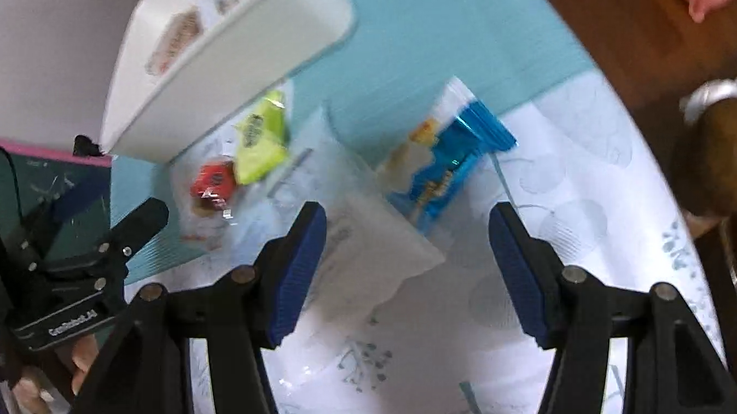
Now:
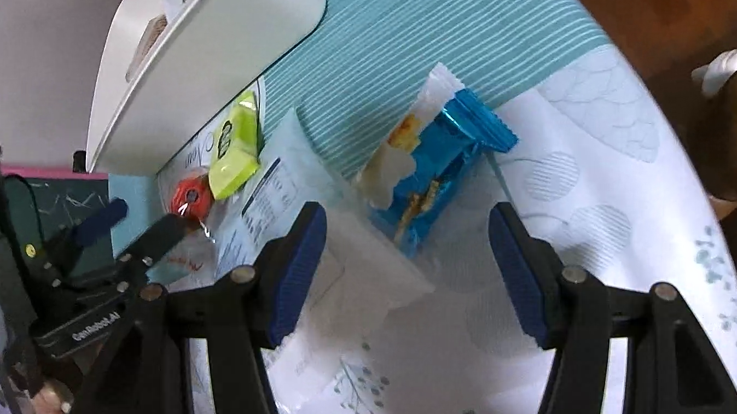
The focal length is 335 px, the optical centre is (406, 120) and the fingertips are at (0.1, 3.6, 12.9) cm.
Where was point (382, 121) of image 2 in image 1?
[404, 121]
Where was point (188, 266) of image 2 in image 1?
[206, 245]
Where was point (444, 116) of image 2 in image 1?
[457, 120]
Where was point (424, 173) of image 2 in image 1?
[440, 165]
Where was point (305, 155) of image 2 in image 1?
[333, 147]
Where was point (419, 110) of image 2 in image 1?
[438, 114]
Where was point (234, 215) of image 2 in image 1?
[259, 199]
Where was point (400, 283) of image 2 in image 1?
[413, 255]
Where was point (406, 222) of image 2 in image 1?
[422, 204]
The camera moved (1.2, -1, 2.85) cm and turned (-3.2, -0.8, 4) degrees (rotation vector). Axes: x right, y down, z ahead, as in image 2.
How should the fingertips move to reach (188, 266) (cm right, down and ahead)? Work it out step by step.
In image 1: (206, 245)
Lens distortion: too large to triangulate
Depth by eye ≈ 17.6 cm
Right of the camera ≈ -14.8 cm
Down from the camera ≈ 9.9 cm
Offset = (right, down, depth) − fingertips = (-14.8, 9.9, 17.6) − (0.1, 3.6, 12.9) = (-14.9, 6.3, 4.7) cm
Would the fingertips close on that exact spot? no
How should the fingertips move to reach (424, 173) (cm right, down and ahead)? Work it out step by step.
In image 1: (440, 165)
Lens distortion: small
Corrected for the turn = (440, 165) rotated by (3.2, 0.8, -4) degrees = (447, 144)
Parallax in y = 144 − 173 = -29 px
Pixels from centre = 144 − 120 = 24 px
Depth = (focal length × move down − pixels from centre × move ahead) / parallax = (335 × (-1) − 24 × 2.85) / (-29) = (-335 − 68.4) / (-29) = -403.4 / (-29) = 13.9 cm
Right of the camera = (x − centre x) × depth / focal length = (424 − 406) × 13.9 / 335 = 0.7 cm
Down from the camera = (y − centre y) × depth / focal length = (173 − 120) × 13.9 / 335 = 2.2 cm
Offset = (right, down, depth) − fingertips = (0.7, 2.2, 13.9) − (0.1, 3.6, 12.9) = (0.6, -1.4, 1.0) cm
Would the fingertips close on that exact spot? maybe
